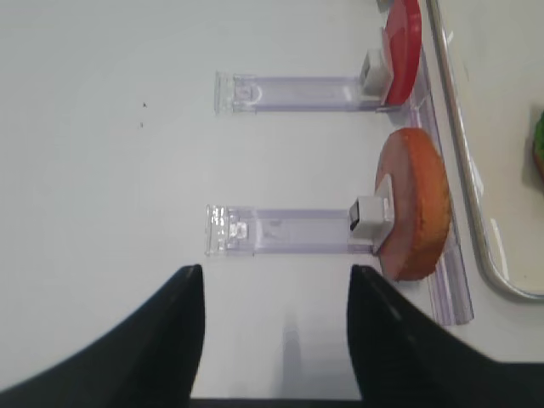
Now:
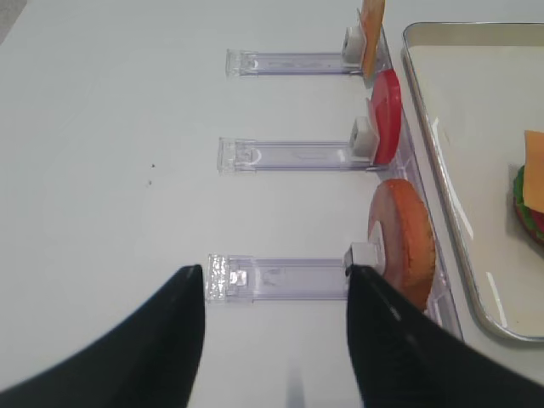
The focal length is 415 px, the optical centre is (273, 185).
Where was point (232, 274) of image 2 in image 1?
[232, 226]
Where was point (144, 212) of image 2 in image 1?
[136, 157]
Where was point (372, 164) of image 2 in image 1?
[383, 104]
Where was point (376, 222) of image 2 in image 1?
[386, 175]
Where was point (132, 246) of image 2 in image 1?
[125, 193]
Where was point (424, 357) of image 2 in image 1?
on the gripper
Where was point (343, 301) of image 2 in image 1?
[347, 253]
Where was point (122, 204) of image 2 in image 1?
[113, 148]
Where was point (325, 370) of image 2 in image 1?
[326, 322]
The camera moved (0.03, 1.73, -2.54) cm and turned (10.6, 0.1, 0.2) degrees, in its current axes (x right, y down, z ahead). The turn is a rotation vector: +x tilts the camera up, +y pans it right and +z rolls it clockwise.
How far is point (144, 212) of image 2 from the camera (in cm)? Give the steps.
Match in image 1: (136, 157)
Lens distortion: small
Corrected for the turn = (136, 157) rotated by (-10.6, -0.1, -0.2) degrees = (135, 235)
Shift in y = 235 - 212 = 23 px
Pixels from centre = 235 - 185 = 50 px
Depth = (focal length * move down - pixels from centre * move ahead) / shift = (415 * 1.73 - 50 * (-2.54)) / 23 = (717.95 - (-127)) / 23 = 844.95 / 23 = 36.7 cm
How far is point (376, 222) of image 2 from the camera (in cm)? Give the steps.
Match in image 1: (386, 175)
Lens distortion: small
Corrected for the turn = (386, 175) rotated by (-10.6, -0.1, -0.2) degrees = (387, 252)
Shift in y = 252 - 222 = 30 px
Pixels from centre = 252 - 185 = 67 px
Depth = (focal length * move down - pixels from centre * move ahead) / shift = (415 * 1.73 - 67 * (-2.54)) / 30 = (717.95 - (-170.18)) / 30 = 888.13 / 30 = 29.6 cm
